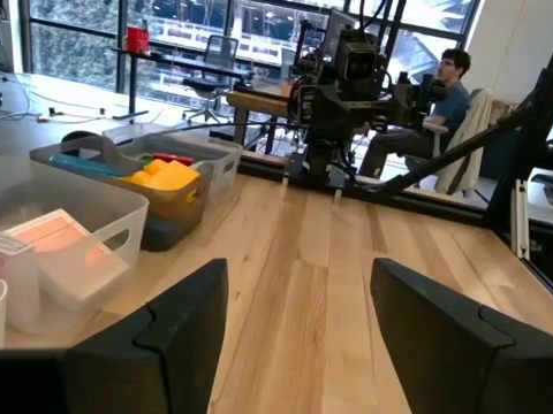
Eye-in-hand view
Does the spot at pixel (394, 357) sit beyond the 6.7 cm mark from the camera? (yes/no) Yes.
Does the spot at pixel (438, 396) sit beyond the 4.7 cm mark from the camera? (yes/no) Yes.
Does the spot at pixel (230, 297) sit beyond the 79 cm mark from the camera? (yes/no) No.
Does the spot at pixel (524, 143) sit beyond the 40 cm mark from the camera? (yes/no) Yes.
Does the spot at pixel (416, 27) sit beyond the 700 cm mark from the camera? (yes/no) No.
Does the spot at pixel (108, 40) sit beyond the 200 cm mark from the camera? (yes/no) Yes.
